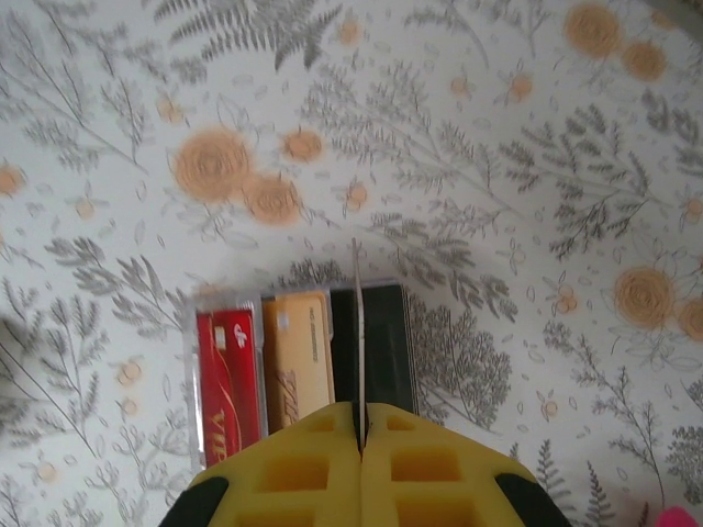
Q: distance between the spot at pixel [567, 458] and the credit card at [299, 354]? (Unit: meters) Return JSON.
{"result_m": 0.181}
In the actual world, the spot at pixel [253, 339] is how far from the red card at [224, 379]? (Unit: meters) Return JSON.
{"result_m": 0.033}
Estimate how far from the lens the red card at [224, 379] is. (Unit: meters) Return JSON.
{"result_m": 0.219}
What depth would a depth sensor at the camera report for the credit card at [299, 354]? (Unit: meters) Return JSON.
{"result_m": 0.206}
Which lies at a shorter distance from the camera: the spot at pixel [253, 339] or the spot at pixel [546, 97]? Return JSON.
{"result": "spot at pixel [253, 339]"}
